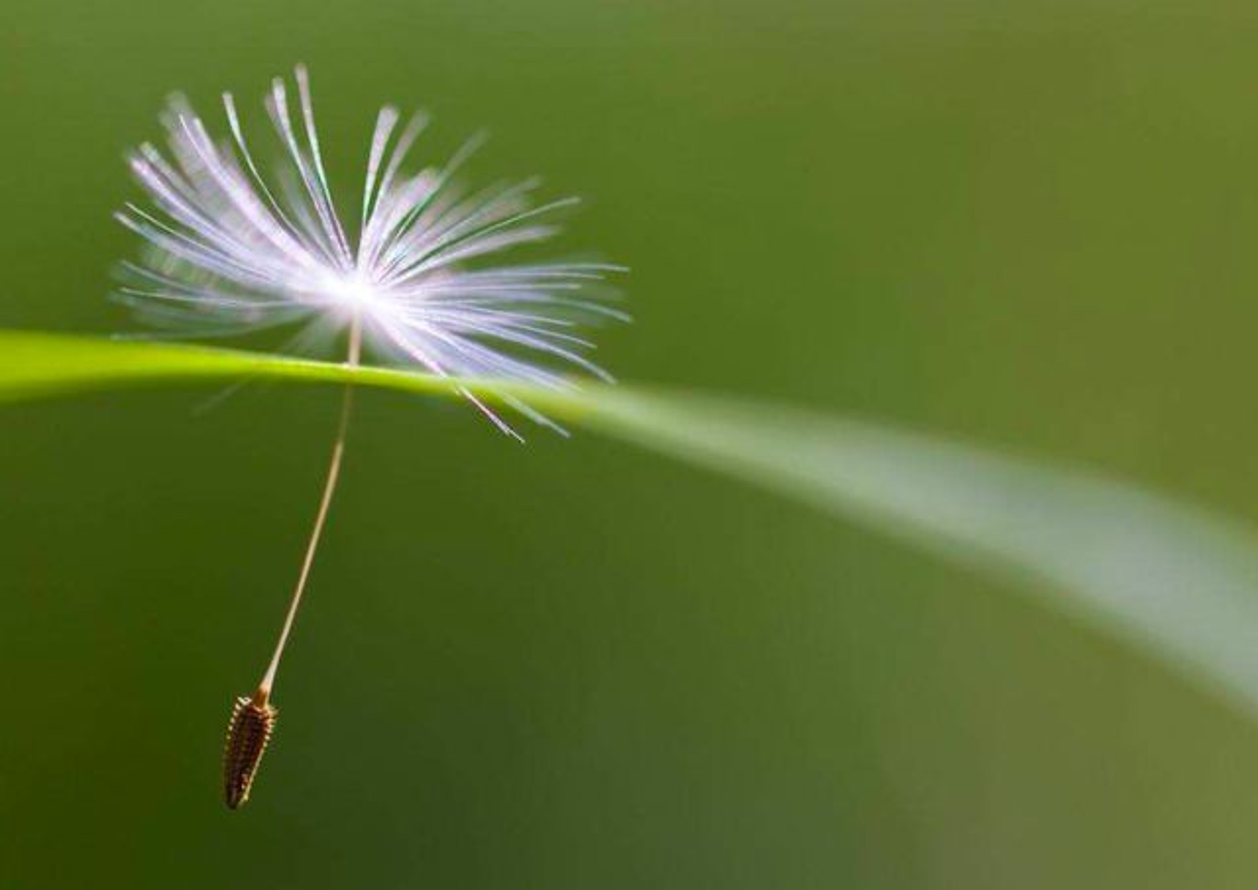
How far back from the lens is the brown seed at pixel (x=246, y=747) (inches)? approx. 2.3 in
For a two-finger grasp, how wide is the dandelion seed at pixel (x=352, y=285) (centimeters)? approx. 1.5 cm
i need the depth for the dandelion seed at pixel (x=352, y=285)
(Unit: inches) approx. 2.5 in
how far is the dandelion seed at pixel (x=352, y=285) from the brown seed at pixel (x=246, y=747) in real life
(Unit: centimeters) approx. 1.5 cm
